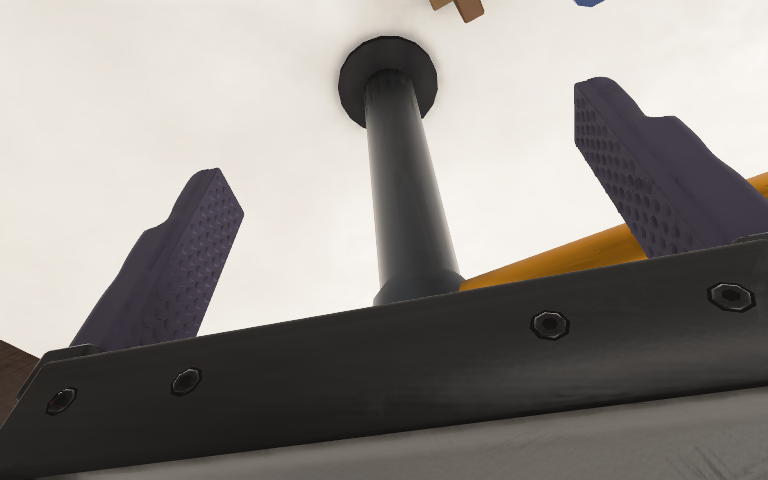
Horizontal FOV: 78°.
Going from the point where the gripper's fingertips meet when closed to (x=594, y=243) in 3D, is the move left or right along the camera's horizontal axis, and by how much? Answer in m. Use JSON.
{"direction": "right", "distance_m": 0.100}

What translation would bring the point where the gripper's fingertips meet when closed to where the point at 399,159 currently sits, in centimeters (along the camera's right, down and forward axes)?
(0.8, -3.1, 19.0)

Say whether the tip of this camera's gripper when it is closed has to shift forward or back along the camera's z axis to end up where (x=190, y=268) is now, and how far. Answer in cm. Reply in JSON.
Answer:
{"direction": "back", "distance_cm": 2.4}

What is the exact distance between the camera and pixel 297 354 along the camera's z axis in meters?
0.07

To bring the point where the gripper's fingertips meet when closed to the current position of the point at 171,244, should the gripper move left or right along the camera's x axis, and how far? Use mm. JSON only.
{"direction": "left", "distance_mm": 58}

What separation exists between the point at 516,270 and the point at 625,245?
5.1 cm

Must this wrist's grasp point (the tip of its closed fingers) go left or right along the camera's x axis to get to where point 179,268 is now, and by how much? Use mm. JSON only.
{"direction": "left", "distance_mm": 56}

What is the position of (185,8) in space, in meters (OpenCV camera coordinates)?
(-0.174, -0.203, 0.413)

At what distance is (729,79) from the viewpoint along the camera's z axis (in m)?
0.50

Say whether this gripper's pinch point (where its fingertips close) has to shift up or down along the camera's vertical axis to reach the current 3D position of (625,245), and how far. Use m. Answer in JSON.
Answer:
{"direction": "down", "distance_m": 0.030}

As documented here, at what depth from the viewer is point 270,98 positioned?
477mm

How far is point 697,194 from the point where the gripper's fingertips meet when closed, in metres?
0.09

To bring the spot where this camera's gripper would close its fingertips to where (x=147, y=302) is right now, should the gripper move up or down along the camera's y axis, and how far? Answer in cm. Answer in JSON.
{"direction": "down", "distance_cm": 4.1}

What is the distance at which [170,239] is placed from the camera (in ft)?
0.41

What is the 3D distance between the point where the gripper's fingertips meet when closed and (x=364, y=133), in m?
0.37

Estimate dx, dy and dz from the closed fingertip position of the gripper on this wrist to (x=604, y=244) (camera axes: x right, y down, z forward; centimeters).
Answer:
(10.3, 2.9, 7.6)

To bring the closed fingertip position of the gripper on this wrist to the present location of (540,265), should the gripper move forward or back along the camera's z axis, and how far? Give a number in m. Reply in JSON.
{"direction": "forward", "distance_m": 0.085}

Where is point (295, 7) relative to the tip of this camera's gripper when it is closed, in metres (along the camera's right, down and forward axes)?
(-0.081, -0.179, 0.269)
